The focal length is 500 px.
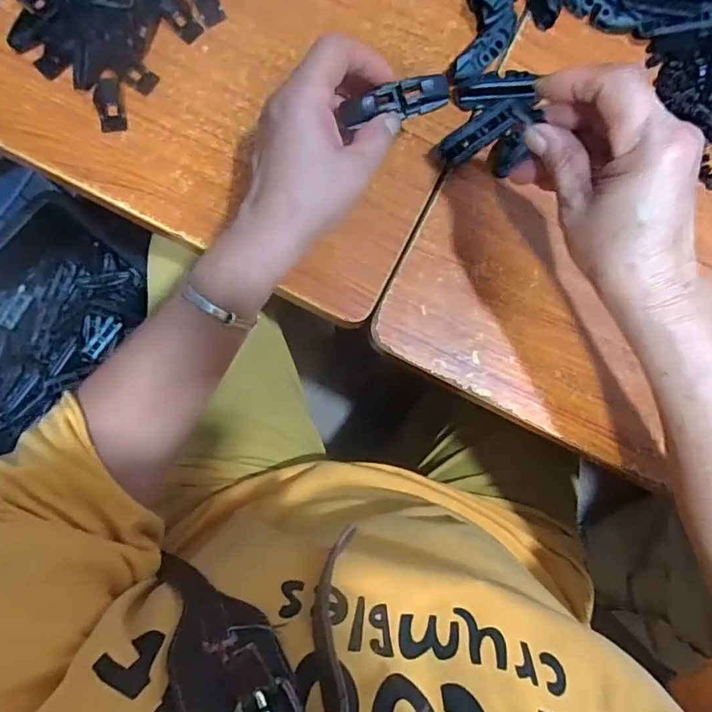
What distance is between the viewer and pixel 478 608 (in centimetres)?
24.8

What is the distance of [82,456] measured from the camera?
26.9 centimetres

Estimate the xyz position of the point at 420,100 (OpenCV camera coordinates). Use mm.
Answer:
(41, -164, 321)

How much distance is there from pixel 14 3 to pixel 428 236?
1.206 feet

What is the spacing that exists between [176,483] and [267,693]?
267 mm

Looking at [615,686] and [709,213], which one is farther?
[709,213]

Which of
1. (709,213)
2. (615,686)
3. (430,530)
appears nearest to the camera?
(615,686)

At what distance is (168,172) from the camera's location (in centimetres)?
38.1

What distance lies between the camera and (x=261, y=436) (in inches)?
17.98

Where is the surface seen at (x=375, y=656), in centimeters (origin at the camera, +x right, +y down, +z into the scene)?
(0.8, 13.0, 21.9)

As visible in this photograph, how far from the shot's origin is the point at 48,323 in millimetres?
680

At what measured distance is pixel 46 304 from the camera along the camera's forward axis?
687 mm

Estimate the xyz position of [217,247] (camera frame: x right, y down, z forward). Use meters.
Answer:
(-0.081, -0.063, 0.294)

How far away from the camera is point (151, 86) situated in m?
0.388

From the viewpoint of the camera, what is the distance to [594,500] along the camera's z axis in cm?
93.7

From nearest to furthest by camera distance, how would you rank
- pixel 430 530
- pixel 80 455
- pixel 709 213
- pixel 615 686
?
pixel 615 686, pixel 80 455, pixel 430 530, pixel 709 213

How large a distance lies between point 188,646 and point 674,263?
0.294 meters

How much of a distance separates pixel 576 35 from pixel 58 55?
415 mm

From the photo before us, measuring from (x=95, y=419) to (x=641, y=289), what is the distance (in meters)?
0.298

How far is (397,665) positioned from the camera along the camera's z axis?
0.218 m

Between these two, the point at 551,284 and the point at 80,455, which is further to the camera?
the point at 551,284

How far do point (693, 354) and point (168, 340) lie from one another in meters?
0.280
